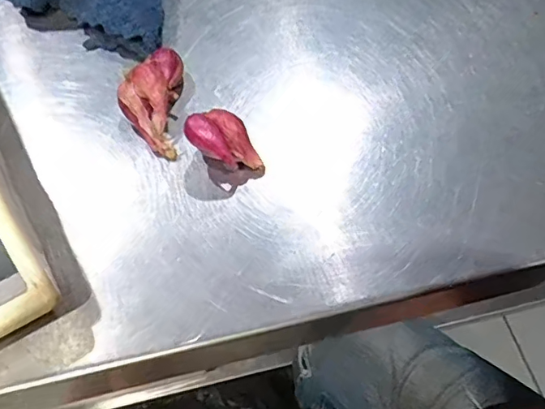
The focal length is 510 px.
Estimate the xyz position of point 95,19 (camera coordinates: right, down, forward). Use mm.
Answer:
(-110, -115, 311)

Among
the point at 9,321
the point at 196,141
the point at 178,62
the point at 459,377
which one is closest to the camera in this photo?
the point at 9,321

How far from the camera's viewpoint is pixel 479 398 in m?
0.473

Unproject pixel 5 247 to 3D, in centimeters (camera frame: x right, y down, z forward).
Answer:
(-11.0, 1.8, 20.6)

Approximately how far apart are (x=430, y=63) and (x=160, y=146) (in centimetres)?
36.0

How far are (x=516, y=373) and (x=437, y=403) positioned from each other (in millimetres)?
317

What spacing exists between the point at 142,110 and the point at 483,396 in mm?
403

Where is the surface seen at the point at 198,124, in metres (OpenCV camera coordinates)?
(-0.037, -0.040, 0.250)

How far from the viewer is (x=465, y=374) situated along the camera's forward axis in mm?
486

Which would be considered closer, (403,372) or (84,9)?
(84,9)

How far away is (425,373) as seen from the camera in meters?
0.488

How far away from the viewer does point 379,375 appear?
0.503 m

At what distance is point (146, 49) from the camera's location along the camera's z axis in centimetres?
29.9

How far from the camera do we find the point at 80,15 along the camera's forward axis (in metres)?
0.320

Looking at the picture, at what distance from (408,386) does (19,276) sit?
1.293 feet

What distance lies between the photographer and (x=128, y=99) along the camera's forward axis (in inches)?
10.76

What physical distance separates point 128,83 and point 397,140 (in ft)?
1.456

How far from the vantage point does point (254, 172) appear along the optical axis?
0.877 feet

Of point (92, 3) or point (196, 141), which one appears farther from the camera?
point (92, 3)

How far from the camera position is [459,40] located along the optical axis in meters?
0.480

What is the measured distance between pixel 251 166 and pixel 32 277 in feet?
0.383

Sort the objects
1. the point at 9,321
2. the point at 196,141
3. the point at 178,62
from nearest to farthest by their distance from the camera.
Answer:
the point at 9,321 < the point at 196,141 < the point at 178,62

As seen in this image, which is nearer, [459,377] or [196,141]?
[196,141]
